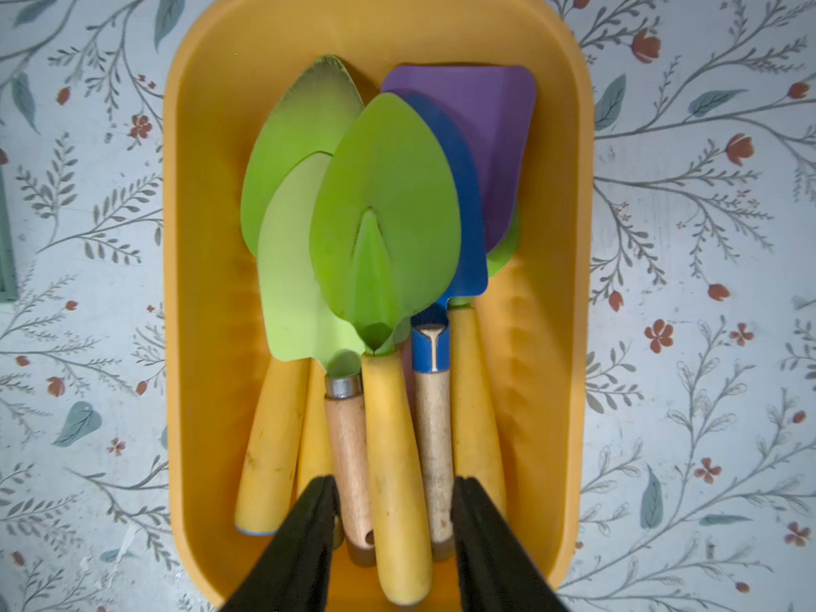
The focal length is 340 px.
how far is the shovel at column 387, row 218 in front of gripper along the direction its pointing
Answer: 7.1 centimetres from the fingertips.
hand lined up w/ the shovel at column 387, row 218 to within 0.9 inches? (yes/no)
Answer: no
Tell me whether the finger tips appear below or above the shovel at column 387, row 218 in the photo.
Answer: In the photo, the finger tips are below the shovel at column 387, row 218.
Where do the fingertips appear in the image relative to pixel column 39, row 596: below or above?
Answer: The fingertips appear above pixel column 39, row 596 in the image.
